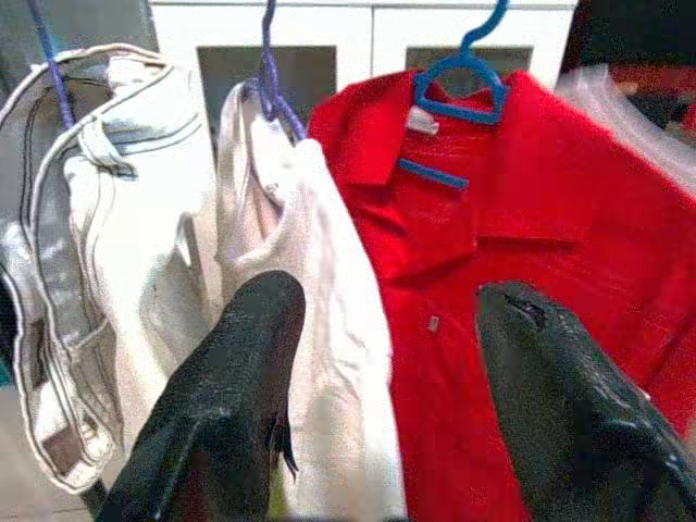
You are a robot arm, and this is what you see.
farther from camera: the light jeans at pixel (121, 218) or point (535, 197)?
Point (535, 197)
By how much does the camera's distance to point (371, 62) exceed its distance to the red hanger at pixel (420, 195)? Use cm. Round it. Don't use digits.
Red hanger not found
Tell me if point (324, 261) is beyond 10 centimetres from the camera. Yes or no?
Yes
